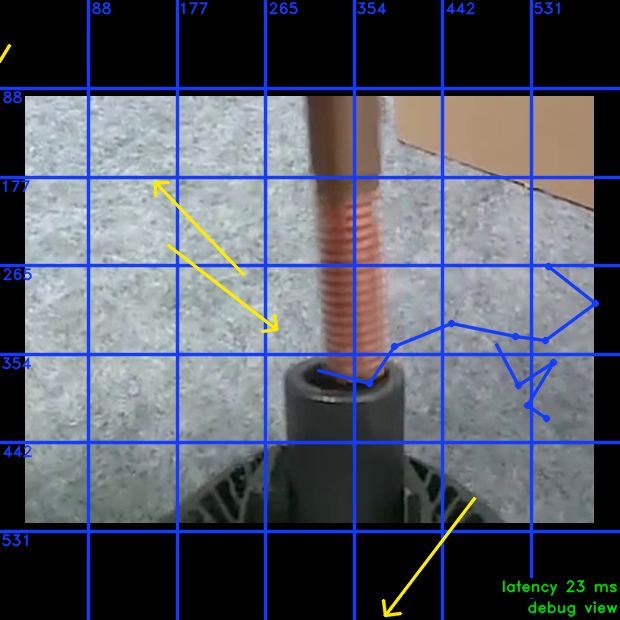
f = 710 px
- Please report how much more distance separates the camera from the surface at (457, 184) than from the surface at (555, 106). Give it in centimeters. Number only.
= 4.4
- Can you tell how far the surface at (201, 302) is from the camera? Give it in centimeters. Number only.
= 29.2
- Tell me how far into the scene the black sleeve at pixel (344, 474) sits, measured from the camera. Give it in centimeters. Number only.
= 11.5
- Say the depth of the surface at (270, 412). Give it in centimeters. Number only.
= 26.1
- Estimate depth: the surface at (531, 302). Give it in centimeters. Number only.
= 27.4
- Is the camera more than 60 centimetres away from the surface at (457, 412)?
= no
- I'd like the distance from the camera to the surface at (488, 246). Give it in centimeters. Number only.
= 29.2
